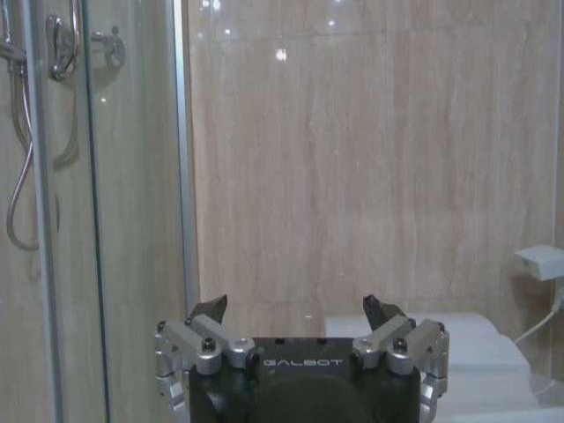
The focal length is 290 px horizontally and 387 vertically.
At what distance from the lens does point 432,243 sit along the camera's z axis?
851 mm

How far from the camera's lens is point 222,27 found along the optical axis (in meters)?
0.869

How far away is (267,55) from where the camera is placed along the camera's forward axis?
85.5cm

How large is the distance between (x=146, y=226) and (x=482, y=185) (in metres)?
0.923

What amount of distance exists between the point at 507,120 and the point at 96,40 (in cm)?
103.5

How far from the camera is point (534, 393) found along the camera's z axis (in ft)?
1.649

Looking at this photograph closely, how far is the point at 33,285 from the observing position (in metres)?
0.878

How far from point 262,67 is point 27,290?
89.3 centimetres

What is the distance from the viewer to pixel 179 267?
0.850 m

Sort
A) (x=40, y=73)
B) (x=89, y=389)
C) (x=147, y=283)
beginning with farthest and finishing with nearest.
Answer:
(x=147, y=283)
(x=89, y=389)
(x=40, y=73)

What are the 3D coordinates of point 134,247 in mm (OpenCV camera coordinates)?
(-337, 53, 638)

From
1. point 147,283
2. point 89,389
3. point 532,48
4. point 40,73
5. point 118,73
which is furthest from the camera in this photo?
point 532,48

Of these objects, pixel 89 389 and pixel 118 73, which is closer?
pixel 89 389

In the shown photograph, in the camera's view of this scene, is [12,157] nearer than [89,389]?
No

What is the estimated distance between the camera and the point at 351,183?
853 mm

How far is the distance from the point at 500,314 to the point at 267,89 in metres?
0.857

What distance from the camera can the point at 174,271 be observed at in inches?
33.05

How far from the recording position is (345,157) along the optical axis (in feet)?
2.786

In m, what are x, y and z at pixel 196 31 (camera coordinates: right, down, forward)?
(-0.272, -0.426, 0.876)

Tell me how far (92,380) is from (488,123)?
42.26 inches

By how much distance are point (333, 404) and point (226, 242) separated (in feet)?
2.570

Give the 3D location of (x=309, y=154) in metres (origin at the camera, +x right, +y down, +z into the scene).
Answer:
(0.073, -0.137, 0.854)

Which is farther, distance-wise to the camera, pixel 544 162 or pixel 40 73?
pixel 544 162
